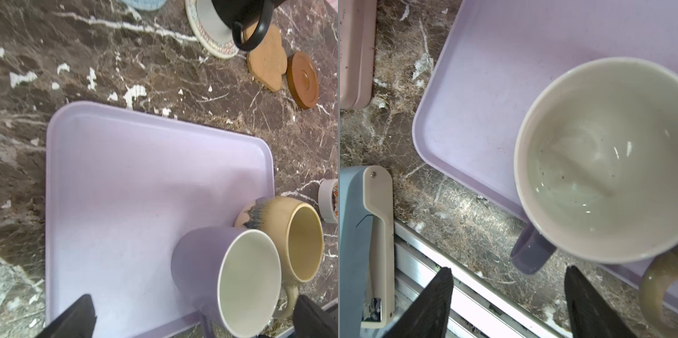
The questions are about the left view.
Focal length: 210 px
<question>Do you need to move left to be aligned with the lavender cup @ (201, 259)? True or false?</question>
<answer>False.</answer>
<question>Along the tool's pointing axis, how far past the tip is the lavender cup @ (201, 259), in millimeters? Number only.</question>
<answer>84</answer>
